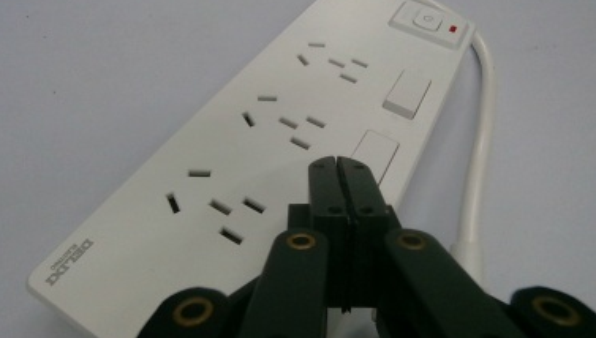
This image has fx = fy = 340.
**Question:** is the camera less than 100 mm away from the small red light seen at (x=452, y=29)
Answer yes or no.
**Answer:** No

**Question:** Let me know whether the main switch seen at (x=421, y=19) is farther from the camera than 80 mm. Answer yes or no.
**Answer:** Yes

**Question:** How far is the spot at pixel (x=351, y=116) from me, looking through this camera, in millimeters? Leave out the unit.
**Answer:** 142

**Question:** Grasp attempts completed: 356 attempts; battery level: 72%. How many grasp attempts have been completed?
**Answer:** 356 grasp attempts have been completed.

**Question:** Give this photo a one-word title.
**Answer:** Electricity

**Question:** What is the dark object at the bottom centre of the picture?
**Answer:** A robot gripper

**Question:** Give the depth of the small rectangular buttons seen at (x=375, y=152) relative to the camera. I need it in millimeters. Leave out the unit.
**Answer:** 131

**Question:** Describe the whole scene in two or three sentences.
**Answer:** A white power strip lies diagonally on a plain pale surface, with groups of socket slots along one side and switches along the other. A dark gripper with brass-coloured rings at its joints reaches in from the bottom of the picture, its jaws closed. A white cord runs down the right side.

